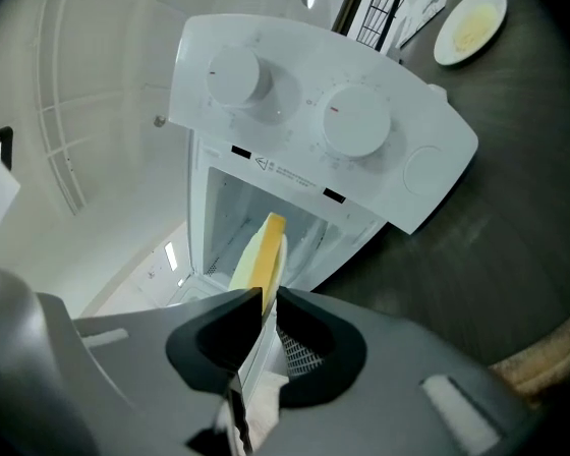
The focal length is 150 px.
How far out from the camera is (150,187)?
72.23 inches

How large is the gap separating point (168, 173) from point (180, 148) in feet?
2.594

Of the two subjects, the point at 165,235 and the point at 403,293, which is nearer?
the point at 403,293

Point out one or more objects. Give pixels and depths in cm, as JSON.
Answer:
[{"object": "white microwave", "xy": [306, 118], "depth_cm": 8.2}]

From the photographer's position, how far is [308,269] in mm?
232

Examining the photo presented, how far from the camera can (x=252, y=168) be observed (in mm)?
147

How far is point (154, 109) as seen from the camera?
1532 mm

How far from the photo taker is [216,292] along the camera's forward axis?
0.324 meters

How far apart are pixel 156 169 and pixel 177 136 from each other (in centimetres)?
81.9

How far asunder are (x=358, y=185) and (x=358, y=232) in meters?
0.077

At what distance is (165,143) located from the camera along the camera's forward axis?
212.2 cm

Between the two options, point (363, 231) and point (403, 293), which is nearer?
point (403, 293)

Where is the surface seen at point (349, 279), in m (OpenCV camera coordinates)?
(0.090, 0.072, 0.205)

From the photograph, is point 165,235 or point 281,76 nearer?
point 281,76

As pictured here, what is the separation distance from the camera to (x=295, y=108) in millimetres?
80

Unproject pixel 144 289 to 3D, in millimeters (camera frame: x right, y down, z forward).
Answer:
(-3155, 1494, 2604)

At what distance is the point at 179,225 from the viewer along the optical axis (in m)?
1.961

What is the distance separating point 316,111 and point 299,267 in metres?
0.240
